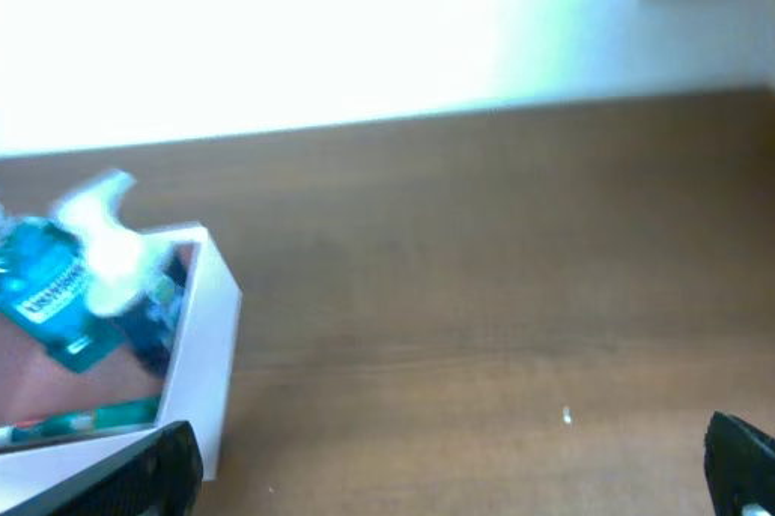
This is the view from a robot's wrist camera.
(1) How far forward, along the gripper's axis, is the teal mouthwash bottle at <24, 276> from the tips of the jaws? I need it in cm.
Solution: 25.7
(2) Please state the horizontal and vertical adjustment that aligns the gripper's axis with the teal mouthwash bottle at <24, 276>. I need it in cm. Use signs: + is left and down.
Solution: [31.1, 8.5]
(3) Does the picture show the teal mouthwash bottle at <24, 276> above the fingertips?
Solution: yes
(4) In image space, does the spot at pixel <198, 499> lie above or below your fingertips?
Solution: below
